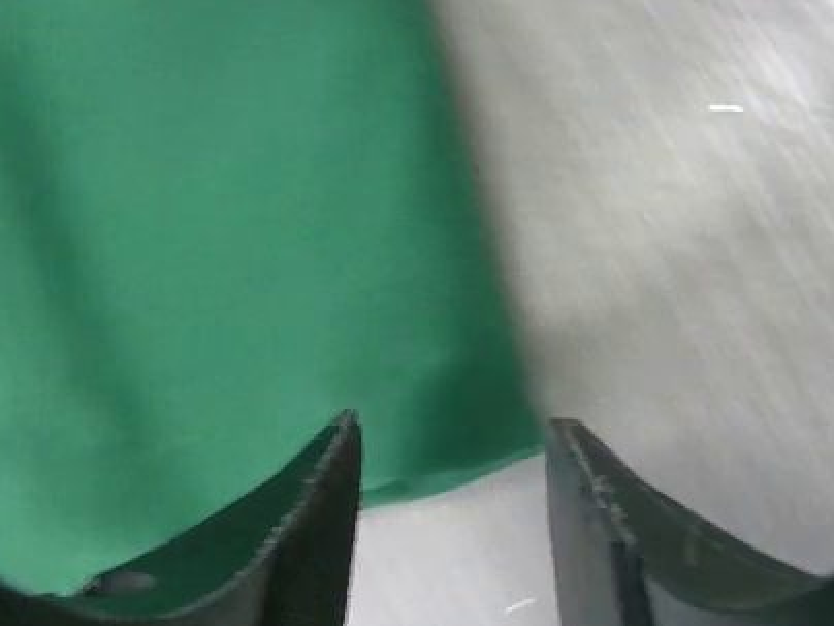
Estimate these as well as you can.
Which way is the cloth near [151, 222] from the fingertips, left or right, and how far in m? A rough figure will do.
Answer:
left: 0.10 m
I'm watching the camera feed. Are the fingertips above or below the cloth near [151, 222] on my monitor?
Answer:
below
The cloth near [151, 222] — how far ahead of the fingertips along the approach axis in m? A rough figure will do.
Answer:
approximately 0.11 m
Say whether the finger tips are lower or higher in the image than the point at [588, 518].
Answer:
higher
